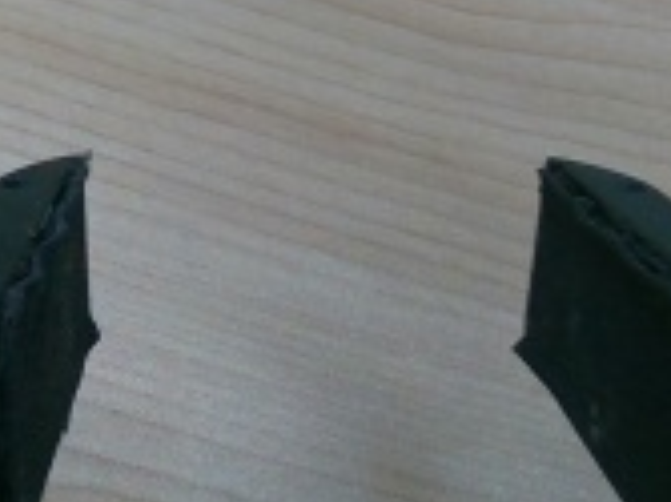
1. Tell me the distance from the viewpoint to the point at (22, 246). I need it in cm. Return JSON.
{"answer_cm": 7.6}
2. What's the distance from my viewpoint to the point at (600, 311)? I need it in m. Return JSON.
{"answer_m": 0.091}
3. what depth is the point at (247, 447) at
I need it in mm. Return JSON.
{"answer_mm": 136}
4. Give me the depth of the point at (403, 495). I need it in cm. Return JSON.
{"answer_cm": 13.6}
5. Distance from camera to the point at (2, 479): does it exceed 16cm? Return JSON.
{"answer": false}
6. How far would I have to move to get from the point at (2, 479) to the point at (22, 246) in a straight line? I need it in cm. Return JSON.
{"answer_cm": 2.0}
